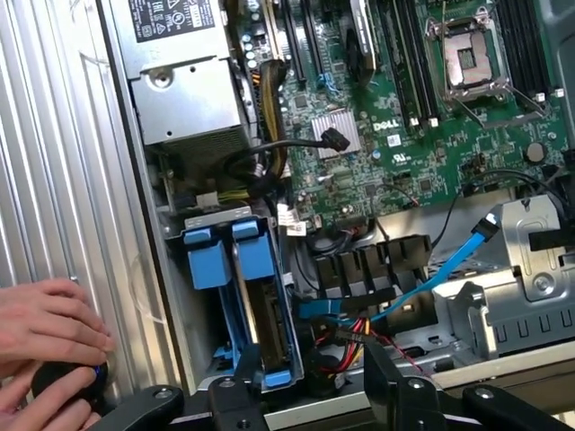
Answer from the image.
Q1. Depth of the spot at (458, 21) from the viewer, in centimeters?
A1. ~37.3cm.

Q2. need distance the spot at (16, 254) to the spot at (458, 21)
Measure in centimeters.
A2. ~54.5cm.

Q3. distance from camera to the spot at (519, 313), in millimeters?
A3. ~295mm.

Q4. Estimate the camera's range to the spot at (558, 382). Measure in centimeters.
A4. ~22.5cm.

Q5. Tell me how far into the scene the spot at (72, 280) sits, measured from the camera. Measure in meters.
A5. ~0.387m.

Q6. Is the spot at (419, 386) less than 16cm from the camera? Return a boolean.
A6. True

